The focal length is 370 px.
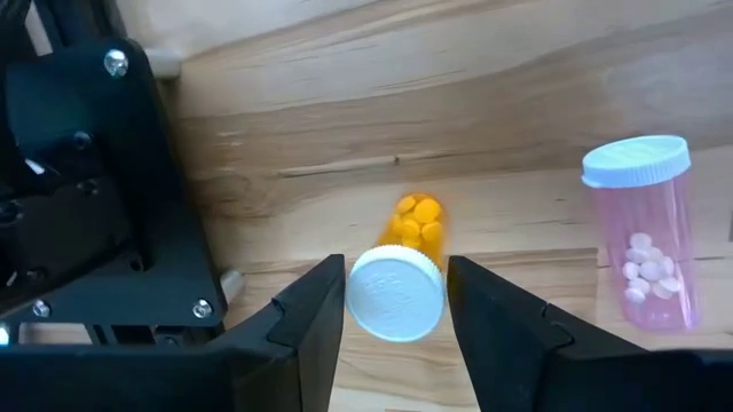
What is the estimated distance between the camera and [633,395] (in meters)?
0.04

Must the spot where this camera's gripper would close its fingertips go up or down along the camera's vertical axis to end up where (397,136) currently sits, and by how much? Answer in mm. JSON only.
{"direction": "up", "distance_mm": 47}

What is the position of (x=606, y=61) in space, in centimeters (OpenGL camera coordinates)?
(7.6, 4.7, -11.7)

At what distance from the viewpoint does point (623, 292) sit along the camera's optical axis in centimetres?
14.1

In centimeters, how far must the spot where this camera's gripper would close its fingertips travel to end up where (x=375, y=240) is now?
5.1

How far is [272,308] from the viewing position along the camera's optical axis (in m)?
0.07

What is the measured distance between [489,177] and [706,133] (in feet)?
0.22

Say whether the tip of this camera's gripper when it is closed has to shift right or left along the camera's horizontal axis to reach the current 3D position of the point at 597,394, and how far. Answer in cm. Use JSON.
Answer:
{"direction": "right", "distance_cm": 2.1}

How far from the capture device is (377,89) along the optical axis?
0.14 meters

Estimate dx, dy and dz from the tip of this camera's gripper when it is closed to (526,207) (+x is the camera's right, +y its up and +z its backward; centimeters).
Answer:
(4.9, 2.0, -3.0)

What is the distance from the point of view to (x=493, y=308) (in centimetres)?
7.7

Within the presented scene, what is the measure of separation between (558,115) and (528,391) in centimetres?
9.6

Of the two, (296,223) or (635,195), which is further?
(296,223)

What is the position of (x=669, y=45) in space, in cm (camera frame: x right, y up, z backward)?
(9.2, 5.0, -11.2)

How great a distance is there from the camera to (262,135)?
0.16 metres

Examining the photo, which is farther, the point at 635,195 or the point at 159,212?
the point at 159,212

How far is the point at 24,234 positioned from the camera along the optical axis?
11.3 centimetres

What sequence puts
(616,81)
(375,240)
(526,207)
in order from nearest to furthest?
1. (616,81)
2. (526,207)
3. (375,240)

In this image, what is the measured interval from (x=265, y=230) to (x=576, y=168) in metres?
0.13

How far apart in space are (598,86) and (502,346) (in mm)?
95

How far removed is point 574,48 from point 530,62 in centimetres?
1.3

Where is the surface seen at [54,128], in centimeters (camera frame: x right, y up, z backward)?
(-12.3, 3.2, -14.3)

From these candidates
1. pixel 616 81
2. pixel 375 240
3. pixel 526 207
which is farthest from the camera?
pixel 375 240

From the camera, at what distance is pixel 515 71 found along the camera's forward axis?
0.408 ft

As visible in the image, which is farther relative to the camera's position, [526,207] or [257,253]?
[257,253]

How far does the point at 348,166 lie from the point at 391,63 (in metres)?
0.04

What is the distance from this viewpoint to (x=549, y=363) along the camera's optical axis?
0.06 m
